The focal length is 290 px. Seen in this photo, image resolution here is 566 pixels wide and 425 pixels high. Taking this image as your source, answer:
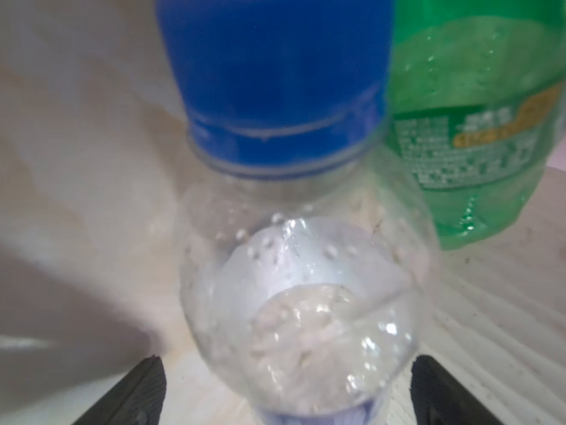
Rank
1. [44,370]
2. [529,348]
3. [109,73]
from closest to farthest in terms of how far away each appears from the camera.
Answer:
[109,73] → [44,370] → [529,348]

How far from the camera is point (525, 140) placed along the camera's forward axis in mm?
62

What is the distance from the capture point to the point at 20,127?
50 mm

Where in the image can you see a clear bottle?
[296,299]

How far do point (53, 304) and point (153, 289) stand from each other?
24mm

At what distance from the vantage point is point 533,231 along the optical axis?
0.512ft

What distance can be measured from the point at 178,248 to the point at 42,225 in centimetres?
3.3

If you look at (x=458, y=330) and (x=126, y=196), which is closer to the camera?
(x=126, y=196)

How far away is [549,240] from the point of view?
15.1 cm

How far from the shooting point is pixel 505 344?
0.468 feet

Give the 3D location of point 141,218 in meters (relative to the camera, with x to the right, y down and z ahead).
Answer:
(-0.036, 0.001, 0.073)

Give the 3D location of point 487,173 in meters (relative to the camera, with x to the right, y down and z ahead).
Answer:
(0.051, -0.009, 0.071)

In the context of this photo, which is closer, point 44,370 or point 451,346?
point 44,370

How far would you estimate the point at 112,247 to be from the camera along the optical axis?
7.2 cm

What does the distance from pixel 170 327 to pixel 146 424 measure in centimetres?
2.6

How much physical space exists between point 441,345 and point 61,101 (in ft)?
0.620

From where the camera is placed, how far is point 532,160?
7.0 cm

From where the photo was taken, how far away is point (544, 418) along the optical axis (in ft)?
0.425
